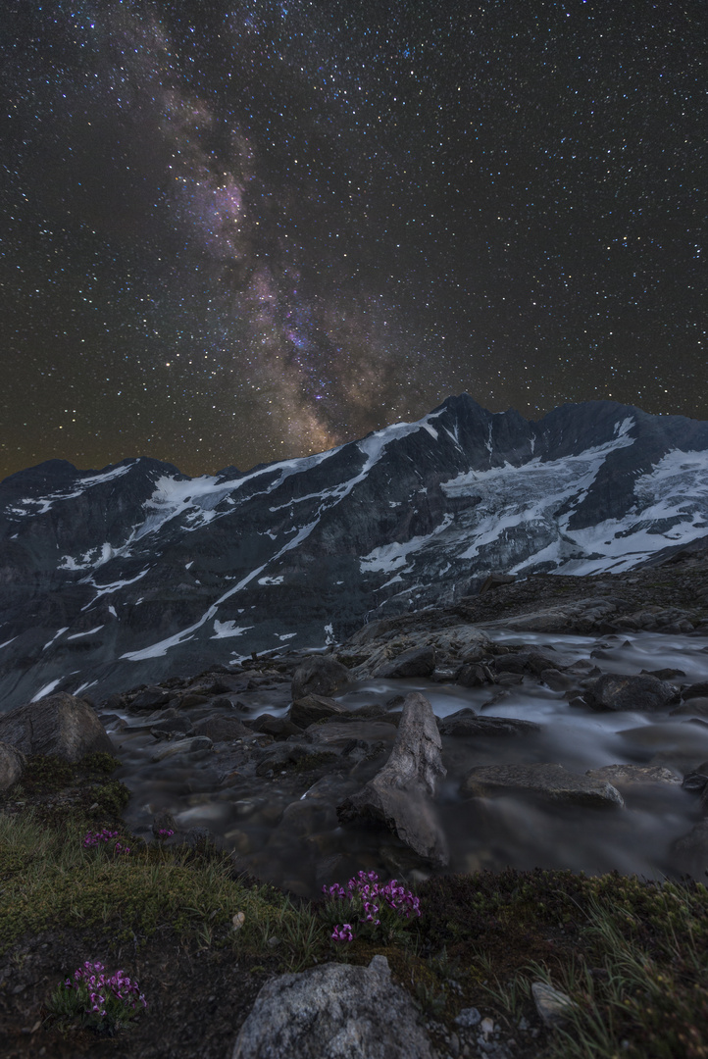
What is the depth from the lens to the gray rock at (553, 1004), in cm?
249.6
